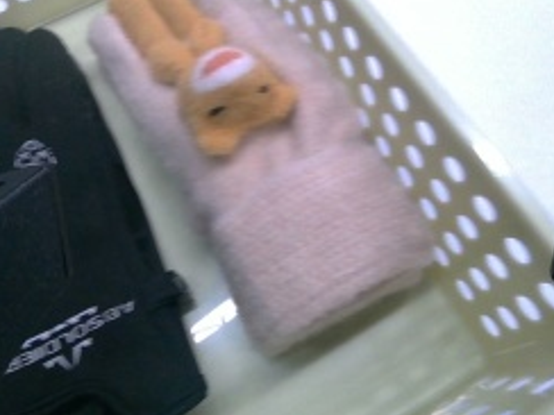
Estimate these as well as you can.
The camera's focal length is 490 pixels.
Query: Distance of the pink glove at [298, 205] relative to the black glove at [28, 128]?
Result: 12.3 centimeters.
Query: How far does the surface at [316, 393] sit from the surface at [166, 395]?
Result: 5.7 centimeters.
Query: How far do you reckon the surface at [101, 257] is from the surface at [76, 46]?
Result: 13.8 centimeters.
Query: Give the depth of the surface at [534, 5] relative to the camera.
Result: 26.0 centimeters.
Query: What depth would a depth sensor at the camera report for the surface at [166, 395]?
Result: 17.4 centimeters.
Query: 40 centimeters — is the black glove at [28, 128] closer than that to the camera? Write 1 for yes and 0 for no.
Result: 1
